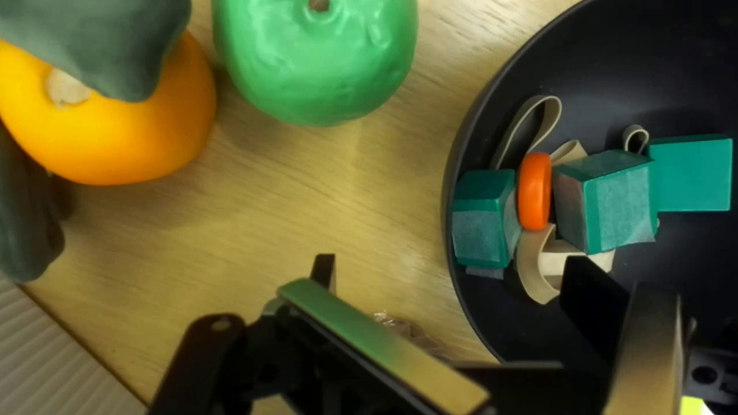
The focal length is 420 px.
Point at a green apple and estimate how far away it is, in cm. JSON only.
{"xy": [316, 53], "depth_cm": 13.7}
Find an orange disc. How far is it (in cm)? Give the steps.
Position in the image: (534, 185)
Edge pixels: (533, 230), (535, 153)
Size in pixels = √((535 - 533)² + (230 - 153)²) = 77 px
Real size ≈ 3.7 cm
Distance = focal length × real size / size in pixels = 420 × 3.7 / 77 = 20.2 cm
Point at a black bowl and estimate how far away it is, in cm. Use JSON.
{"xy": [634, 58], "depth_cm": 20.1}
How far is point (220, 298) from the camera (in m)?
0.224
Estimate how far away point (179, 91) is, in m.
0.158
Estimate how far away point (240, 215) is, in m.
0.216
